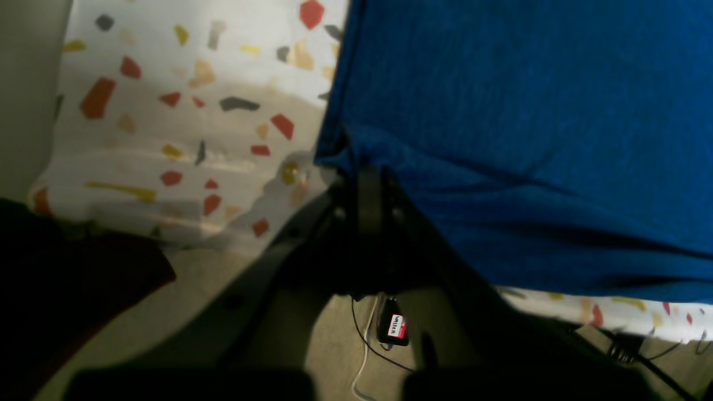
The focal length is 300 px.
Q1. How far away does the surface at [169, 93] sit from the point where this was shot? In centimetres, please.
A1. 15.3 cm

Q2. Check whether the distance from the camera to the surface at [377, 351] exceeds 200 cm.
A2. no

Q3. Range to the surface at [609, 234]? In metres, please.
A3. 0.190 m

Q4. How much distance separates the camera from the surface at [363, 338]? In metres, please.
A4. 1.038 m

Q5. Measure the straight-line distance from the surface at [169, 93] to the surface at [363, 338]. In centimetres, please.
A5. 103.2 cm

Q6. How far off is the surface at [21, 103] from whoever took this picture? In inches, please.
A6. 5.8 in

